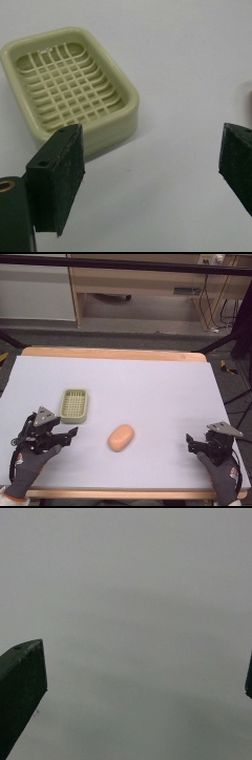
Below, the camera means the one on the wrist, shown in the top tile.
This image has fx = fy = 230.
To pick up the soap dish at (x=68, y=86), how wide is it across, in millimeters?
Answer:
83 millimeters.
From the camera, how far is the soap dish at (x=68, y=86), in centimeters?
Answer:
19.9 centimeters.
